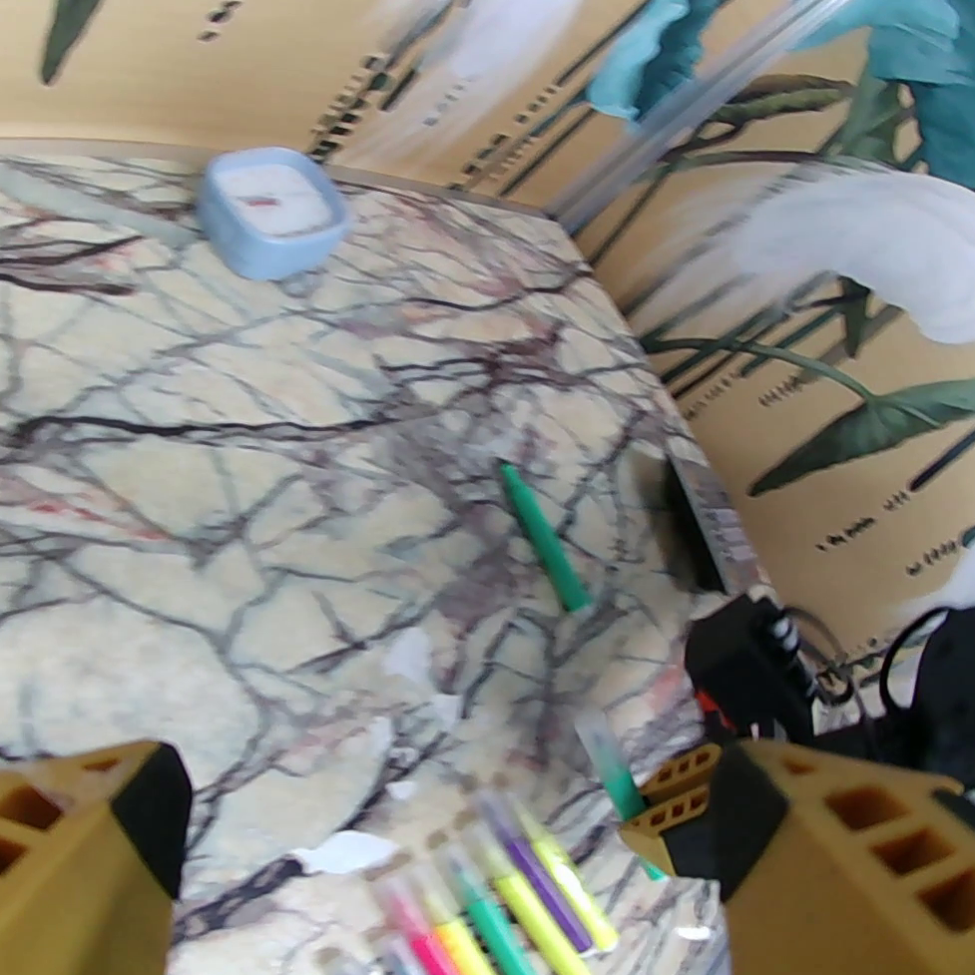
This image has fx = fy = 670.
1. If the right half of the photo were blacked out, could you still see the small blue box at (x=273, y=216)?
yes
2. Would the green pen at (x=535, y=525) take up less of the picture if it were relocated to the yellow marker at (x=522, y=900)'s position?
no
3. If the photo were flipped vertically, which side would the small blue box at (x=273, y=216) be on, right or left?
left
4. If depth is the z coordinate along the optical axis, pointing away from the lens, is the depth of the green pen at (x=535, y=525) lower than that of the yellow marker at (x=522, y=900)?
no
